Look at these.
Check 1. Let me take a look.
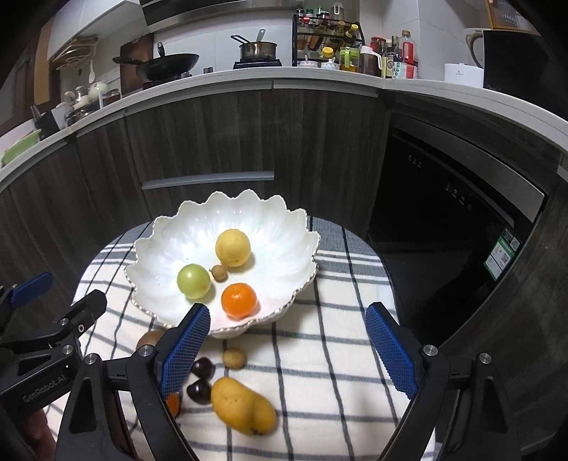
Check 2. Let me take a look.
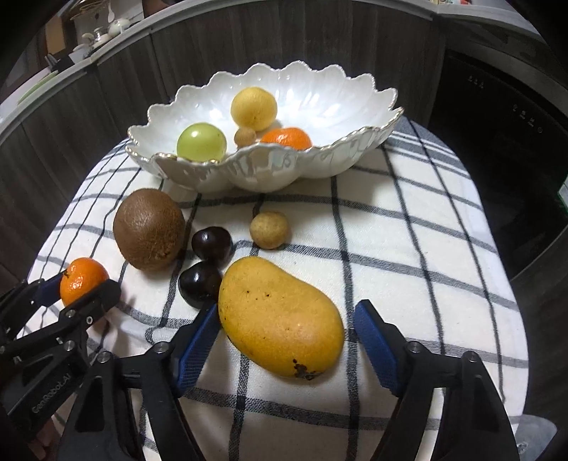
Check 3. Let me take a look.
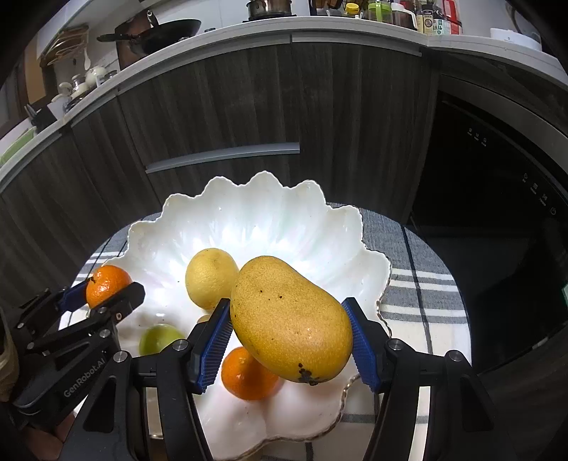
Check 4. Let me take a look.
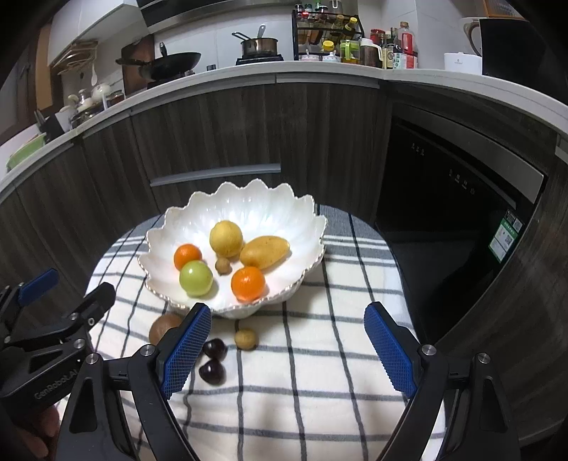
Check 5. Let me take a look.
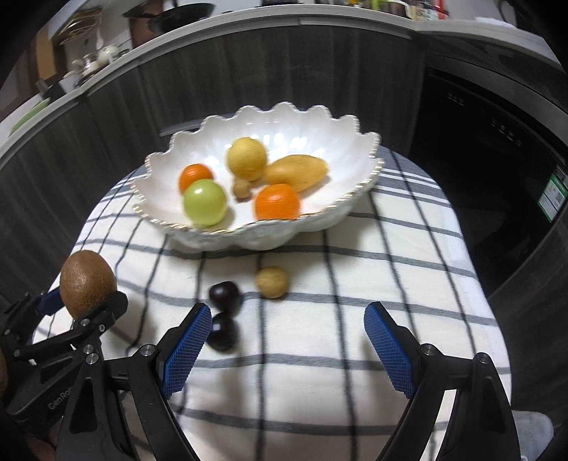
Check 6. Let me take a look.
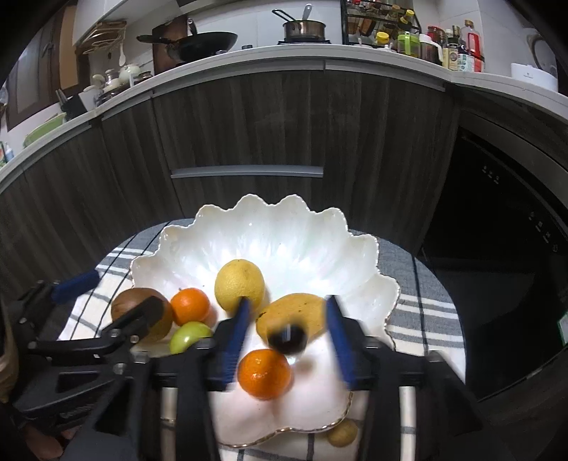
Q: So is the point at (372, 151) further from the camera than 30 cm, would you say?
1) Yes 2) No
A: 1
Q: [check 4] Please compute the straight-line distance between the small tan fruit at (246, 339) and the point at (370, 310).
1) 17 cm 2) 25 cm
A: 1
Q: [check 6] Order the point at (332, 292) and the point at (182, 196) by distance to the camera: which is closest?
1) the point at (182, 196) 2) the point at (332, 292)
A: 2
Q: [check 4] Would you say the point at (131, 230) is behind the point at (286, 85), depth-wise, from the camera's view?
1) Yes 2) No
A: 2
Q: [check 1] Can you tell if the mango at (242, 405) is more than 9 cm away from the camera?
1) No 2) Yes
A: 2
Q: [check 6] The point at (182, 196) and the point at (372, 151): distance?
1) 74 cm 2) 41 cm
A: 1
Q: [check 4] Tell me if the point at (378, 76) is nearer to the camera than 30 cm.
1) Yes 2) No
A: 2
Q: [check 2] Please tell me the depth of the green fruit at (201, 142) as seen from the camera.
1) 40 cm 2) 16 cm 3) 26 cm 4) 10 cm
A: 2
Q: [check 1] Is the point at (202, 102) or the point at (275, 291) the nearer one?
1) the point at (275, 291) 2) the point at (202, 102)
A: 1
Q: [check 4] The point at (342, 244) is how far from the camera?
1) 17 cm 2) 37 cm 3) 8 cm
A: 2
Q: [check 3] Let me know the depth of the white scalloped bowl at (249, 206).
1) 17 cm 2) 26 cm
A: 2
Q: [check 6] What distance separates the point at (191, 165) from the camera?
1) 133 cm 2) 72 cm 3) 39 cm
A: 2
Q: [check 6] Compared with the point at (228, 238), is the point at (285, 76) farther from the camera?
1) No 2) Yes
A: 2
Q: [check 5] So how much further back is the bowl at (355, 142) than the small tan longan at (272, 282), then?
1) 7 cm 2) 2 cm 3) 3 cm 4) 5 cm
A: 1
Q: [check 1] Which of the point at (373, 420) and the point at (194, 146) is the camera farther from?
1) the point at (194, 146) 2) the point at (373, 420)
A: 1
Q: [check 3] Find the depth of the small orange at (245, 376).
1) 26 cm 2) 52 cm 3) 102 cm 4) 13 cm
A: 4
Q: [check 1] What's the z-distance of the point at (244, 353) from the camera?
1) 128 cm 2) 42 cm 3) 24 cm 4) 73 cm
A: 3
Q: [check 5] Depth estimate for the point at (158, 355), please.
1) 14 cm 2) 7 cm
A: 2
